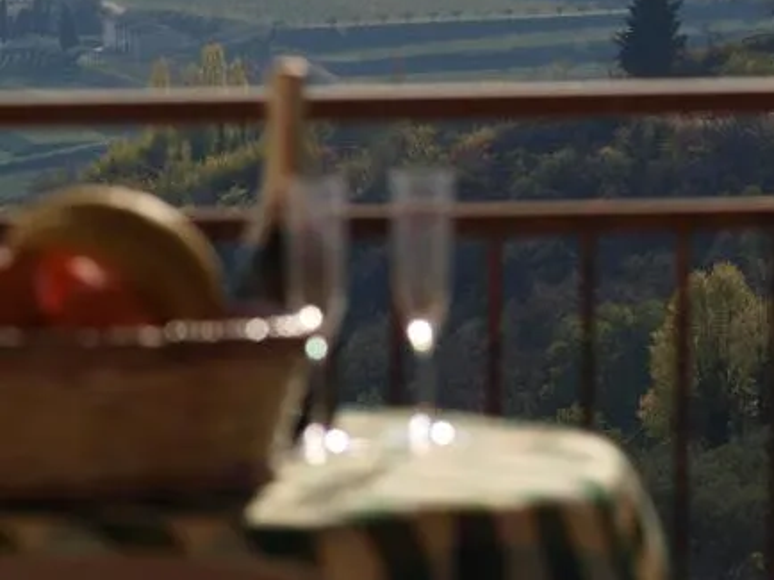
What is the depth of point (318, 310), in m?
6.728
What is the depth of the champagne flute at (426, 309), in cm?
682.2
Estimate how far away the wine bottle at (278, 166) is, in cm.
685.7
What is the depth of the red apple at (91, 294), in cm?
654.9
